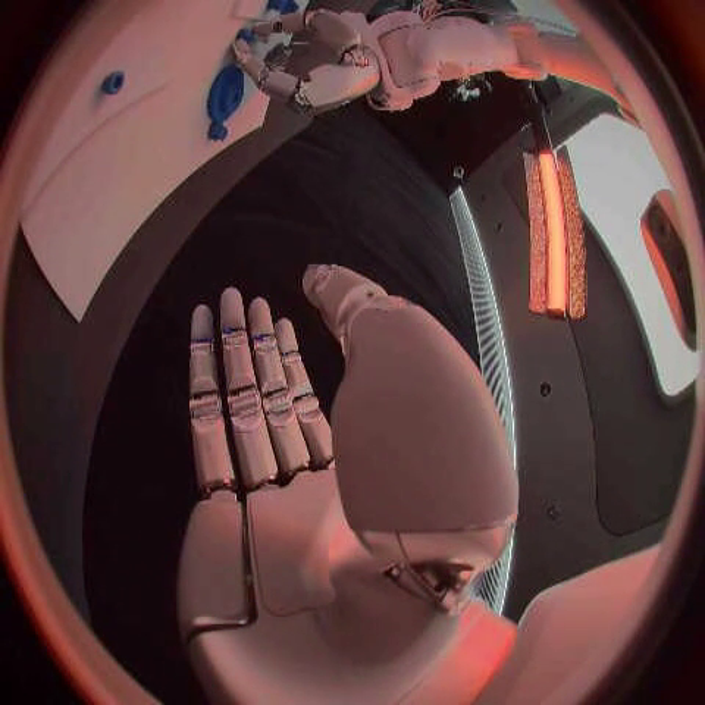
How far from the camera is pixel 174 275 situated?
0.216 m
